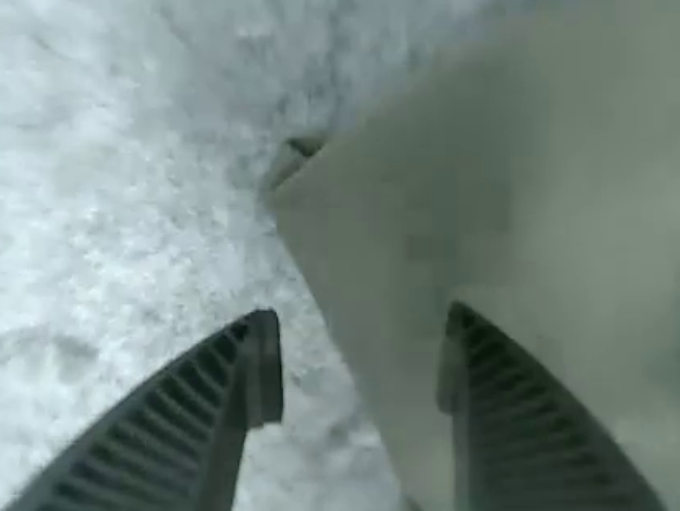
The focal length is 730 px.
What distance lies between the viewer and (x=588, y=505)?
85mm

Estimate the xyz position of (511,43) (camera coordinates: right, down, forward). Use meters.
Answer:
(0.034, -0.042, 0.144)

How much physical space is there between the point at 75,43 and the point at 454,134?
79mm

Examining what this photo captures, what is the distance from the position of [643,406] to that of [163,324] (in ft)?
0.345

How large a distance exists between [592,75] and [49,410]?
138 mm

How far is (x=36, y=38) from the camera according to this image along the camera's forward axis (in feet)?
0.474

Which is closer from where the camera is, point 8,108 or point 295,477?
point 8,108

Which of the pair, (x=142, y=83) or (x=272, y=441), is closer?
(x=142, y=83)

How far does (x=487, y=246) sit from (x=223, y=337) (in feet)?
0.209

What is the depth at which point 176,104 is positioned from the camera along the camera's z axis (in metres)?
0.149

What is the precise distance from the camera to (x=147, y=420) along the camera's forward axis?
0.324ft

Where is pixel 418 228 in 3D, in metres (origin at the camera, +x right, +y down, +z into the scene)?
(0.017, -0.006, 0.154)

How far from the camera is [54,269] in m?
0.159

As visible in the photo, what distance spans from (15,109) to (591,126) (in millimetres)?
117

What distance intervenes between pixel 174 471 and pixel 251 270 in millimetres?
72

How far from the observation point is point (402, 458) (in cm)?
17.3

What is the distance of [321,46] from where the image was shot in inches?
5.74

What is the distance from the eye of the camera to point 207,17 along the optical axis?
14.4 centimetres

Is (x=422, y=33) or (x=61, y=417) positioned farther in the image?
(x=61, y=417)

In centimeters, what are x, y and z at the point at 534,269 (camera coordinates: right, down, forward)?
(4.1, 0.3, 15.5)

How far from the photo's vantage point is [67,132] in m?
0.150
